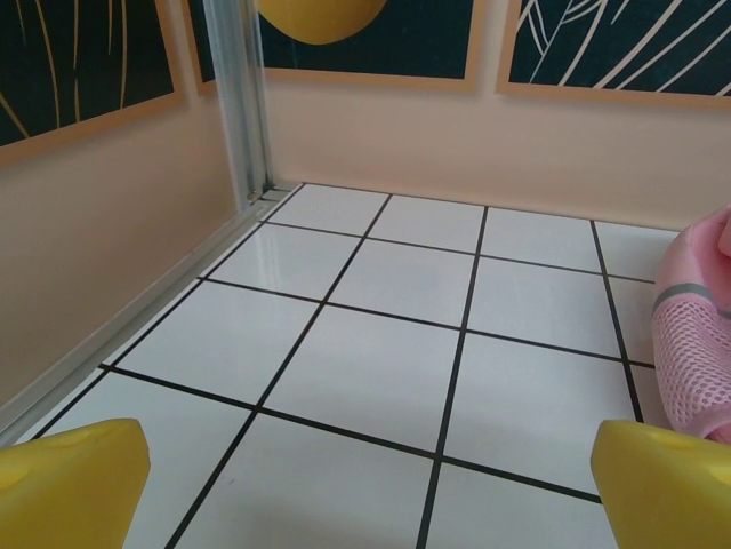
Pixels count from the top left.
point x=410, y=395 depth (from camera): 25.5 centimeters.
far object point x=439, y=192 vs point x=191, y=288: Point x=439, y=192.
lens-to-point x=424, y=466 distance: 21.8 centimeters.
camera range to point x=481, y=63: 42.7 centimeters.
point x=87, y=262 depth (from camera): 32.9 centimeters.
